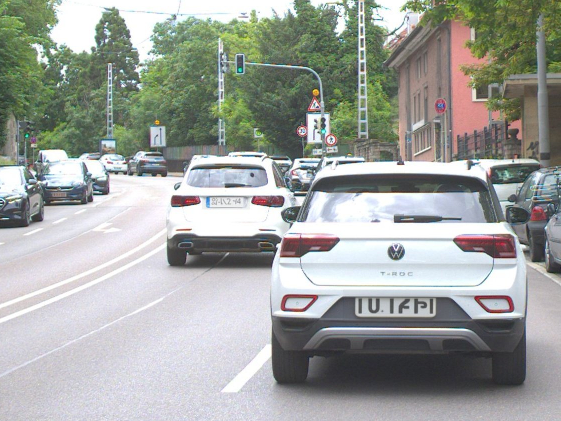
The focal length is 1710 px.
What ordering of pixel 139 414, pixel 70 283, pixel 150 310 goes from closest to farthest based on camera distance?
pixel 139 414
pixel 150 310
pixel 70 283

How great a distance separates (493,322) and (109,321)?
22.8 ft

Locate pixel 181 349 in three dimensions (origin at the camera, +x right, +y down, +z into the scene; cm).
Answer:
(-84, 116, 1443)

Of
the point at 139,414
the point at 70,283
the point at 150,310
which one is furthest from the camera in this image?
the point at 70,283

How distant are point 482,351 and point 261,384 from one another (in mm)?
2094

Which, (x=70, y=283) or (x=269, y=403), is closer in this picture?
(x=269, y=403)

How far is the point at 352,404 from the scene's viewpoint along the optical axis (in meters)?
11.1

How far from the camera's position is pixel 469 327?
10677 millimetres

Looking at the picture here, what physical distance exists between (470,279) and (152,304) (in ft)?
28.1

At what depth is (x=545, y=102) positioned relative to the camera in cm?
4455

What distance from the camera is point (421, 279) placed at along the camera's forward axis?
35.3ft

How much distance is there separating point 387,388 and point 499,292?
5.00ft

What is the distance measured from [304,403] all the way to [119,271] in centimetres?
1346

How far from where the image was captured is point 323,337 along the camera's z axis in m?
10.8

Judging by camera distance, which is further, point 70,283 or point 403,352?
point 70,283

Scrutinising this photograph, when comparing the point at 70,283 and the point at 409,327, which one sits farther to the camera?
the point at 70,283

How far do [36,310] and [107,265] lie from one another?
7.19 metres

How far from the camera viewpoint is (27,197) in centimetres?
4171

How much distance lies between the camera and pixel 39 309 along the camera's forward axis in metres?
18.2

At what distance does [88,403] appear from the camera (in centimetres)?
1118

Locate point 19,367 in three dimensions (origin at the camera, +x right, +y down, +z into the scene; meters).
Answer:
(-2.01, 1.20, 13.27)

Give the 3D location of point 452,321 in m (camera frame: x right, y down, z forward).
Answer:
(1.07, 0.69, 10.62)

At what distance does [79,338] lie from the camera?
50.6 ft
